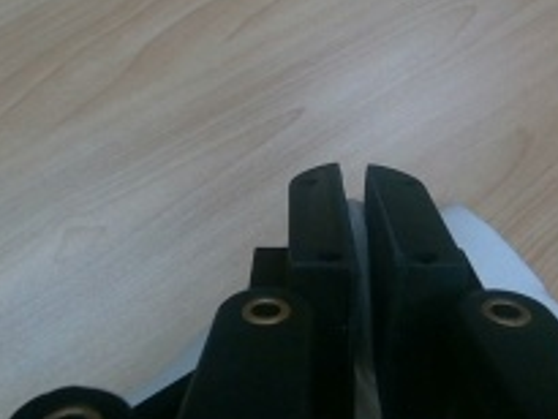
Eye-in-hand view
Guess how far the spot at (485, 292) is from the lens. Measure in inches. No need to be exact. Just the number. -> 3
In this image, which is closer: the spot at (317, 333) or the spot at (172, 262)? -> spot at (317, 333)
Any idea how far the spot at (172, 262) is from the spot at (317, 333) in inches? No need to be exact. Just the number. -> 6
Depth to the spot at (306, 1), please. Measure in inches. No need to be exact. Just the number. -> 10
Seen from the camera, which is farther off, the spot at (132, 74) or the spot at (464, 319)? -> spot at (132, 74)
What's the distance between the spot at (156, 23) and the spot at (306, 1) in inches? No need to be exact. Just the number. -> 3
